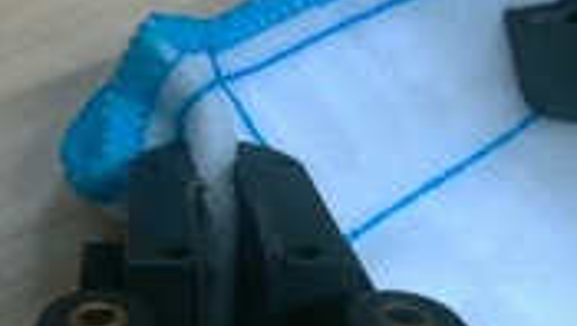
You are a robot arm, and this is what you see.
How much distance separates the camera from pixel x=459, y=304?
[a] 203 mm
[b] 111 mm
b
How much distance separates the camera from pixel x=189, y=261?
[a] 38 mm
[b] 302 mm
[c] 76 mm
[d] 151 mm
c
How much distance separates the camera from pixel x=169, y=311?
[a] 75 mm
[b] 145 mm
a
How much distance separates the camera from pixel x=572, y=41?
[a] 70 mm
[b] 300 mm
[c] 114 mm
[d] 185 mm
c
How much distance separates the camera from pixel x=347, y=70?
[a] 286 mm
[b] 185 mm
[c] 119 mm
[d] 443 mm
c
